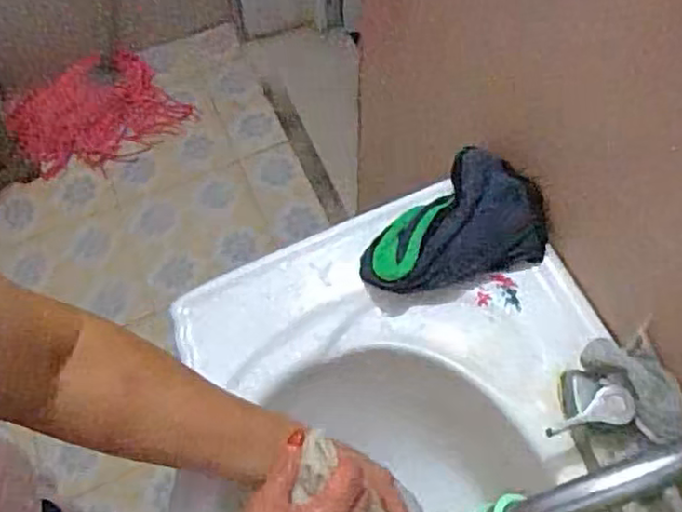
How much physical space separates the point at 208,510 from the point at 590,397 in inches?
13.36

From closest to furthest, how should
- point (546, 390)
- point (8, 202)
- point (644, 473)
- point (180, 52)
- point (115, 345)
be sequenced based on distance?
point (644, 473) < point (115, 345) < point (546, 390) < point (8, 202) < point (180, 52)

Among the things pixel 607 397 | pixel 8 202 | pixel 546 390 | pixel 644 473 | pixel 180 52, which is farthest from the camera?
pixel 180 52

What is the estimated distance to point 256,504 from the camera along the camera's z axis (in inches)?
17.76

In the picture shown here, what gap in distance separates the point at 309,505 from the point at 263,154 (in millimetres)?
1265

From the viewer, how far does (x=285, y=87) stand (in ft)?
5.74

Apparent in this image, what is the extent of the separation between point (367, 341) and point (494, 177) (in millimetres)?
185

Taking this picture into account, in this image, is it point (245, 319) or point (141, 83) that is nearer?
point (245, 319)

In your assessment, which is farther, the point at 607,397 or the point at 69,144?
the point at 69,144

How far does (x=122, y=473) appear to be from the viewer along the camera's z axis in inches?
50.35

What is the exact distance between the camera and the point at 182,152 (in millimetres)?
1633

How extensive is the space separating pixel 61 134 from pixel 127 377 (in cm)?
131.6

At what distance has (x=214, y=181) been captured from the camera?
1619mm

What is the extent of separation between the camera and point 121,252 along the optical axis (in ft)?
5.01

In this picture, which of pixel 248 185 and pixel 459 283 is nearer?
pixel 459 283

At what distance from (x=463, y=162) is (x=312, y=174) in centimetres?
94.1

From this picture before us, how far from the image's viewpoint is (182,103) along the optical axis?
5.460 ft

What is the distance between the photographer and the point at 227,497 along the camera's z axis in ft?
1.99

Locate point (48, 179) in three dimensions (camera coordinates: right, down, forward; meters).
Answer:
(-0.680, -0.179, 1.562)

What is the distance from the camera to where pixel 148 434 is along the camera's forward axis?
0.46 meters

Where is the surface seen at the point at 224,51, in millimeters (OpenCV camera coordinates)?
(-294, -515, 1703)

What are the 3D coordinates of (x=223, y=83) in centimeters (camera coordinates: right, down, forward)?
(-29.3, -43.2, 168.8)

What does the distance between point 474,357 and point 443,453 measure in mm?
119
